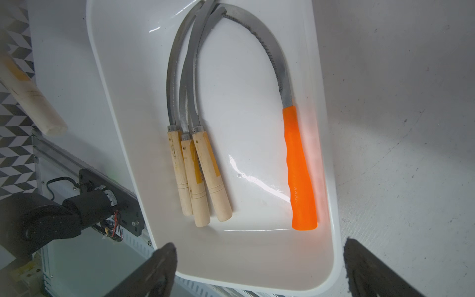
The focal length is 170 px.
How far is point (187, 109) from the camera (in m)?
0.238
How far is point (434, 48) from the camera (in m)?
0.147
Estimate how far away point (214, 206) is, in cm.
24.1
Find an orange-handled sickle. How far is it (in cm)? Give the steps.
Pixel: (302, 200)
Endpoints: (294, 106), (305, 230)
Size in the image = √((305 - 294)² + (230 - 106)²) = 124 px
Actual size ≈ 13.7 cm
Distance from the camera = focal length × actual size / size in the image = 170 × 13.7 / 124 = 18.8 cm
